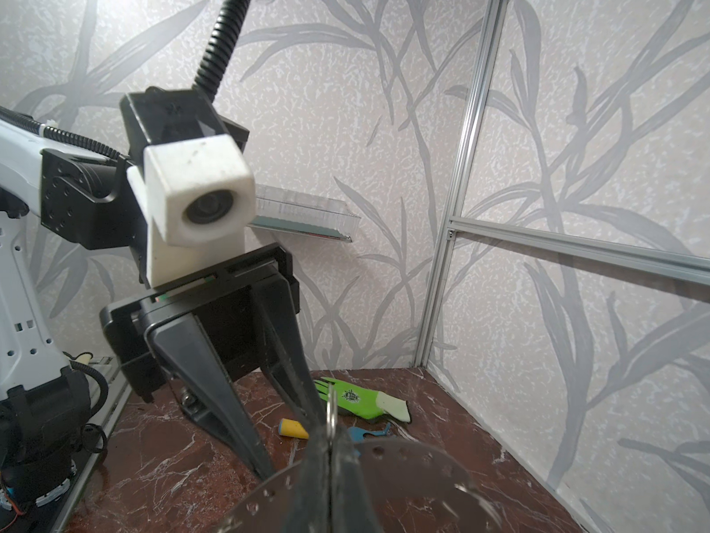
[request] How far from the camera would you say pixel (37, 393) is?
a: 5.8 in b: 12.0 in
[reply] b
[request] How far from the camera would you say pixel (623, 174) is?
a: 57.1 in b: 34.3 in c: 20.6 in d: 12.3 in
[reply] c
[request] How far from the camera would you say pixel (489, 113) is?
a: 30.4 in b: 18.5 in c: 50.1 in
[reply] a
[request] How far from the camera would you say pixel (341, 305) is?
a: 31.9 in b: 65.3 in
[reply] a
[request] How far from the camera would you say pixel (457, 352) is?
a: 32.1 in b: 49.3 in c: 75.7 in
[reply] a
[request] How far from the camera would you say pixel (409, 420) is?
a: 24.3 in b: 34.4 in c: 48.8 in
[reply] a
